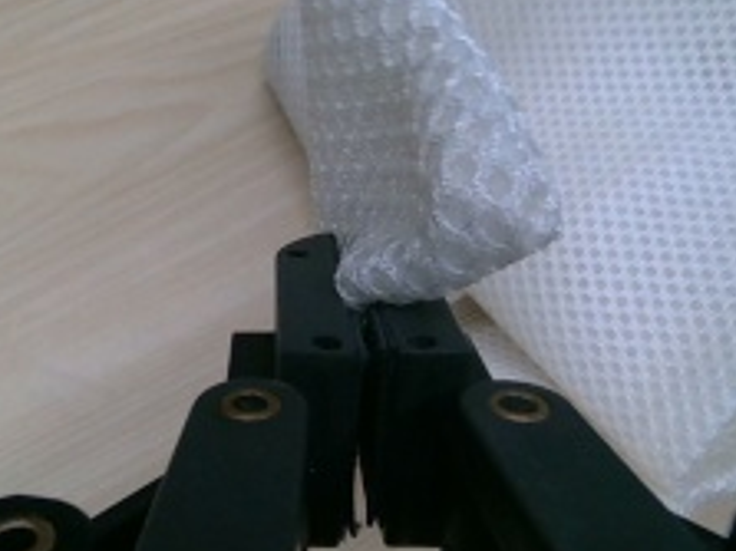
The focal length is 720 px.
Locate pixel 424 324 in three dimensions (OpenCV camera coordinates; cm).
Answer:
(0.7, 0.6, 9.2)

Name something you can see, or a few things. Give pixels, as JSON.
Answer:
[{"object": "cloth", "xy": [420, 150]}]

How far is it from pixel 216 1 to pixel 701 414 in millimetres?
216

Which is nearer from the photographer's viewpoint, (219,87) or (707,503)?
(707,503)

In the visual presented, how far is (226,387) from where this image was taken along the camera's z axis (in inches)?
3.07

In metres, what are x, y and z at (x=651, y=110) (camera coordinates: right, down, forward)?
(0.079, -0.047, 0.213)

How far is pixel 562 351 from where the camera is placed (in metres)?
0.203

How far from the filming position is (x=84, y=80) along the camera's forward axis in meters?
0.242

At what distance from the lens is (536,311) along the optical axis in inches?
8.11

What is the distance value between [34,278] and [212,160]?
6.9 cm

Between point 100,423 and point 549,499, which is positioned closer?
point 549,499

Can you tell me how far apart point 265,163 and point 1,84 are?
3.79 inches

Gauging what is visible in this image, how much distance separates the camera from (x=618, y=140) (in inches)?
8.40

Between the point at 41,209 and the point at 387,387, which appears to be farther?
the point at 41,209

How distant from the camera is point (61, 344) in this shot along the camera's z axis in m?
0.195

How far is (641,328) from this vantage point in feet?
0.658

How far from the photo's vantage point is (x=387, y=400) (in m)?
0.085

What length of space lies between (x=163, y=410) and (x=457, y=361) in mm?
129
